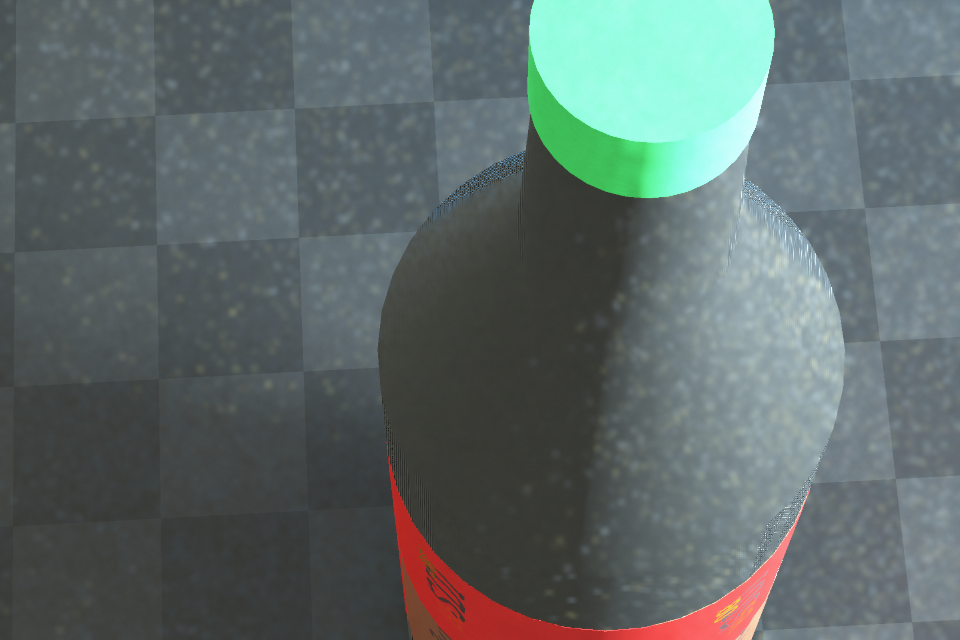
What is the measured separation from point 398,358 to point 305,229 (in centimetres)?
22.1

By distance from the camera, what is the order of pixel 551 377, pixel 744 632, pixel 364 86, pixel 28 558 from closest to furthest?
pixel 551 377
pixel 744 632
pixel 28 558
pixel 364 86

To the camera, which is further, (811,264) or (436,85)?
(436,85)

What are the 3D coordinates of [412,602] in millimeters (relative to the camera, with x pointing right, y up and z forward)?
(-13, -56, 530)

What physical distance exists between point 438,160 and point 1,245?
10.7 cm

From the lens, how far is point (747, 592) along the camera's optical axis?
470 millimetres

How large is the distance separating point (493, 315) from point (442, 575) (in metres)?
0.09

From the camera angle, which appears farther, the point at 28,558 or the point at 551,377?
the point at 28,558

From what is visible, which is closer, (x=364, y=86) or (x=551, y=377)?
(x=551, y=377)

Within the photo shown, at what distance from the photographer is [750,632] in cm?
52.9

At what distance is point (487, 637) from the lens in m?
0.48

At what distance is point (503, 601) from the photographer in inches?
17.85

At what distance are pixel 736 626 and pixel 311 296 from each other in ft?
0.58

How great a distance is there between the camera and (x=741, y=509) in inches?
16.45

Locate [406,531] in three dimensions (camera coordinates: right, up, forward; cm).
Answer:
(-1.3, -3.8, 47.9)

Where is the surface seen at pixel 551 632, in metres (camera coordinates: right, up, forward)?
(0.012, -0.054, 0.461)

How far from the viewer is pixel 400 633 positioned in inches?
23.94

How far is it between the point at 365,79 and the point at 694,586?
25.0 cm

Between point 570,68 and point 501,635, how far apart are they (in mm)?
175

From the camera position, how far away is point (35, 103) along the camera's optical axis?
2.148 feet

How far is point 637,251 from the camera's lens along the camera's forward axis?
0.35 m

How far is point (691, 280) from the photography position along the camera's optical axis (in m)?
0.37

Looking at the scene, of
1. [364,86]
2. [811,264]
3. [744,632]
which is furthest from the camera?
[364,86]
